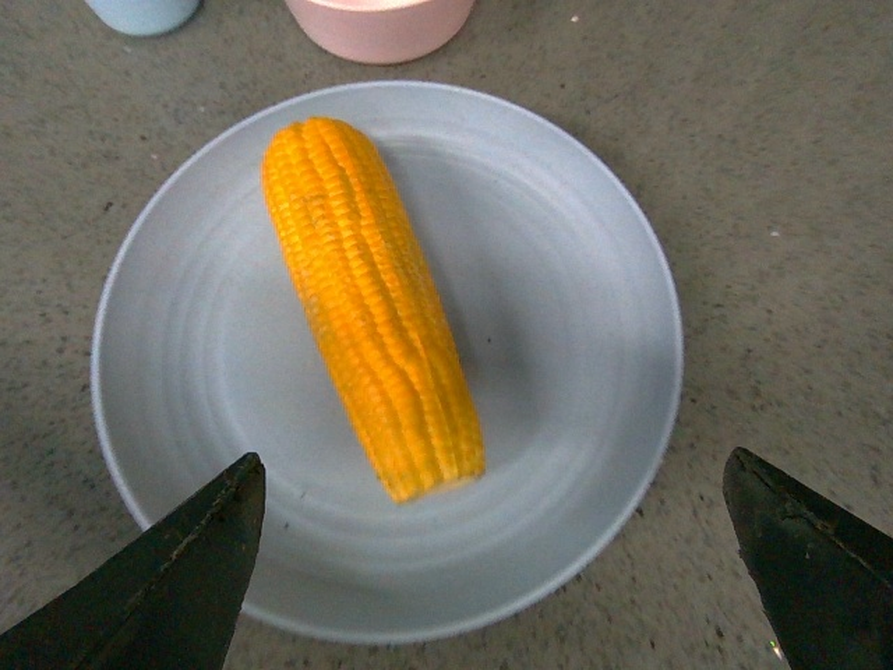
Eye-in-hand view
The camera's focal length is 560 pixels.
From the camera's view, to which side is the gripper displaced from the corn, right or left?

right

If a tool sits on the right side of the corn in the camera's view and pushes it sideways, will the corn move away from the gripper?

yes

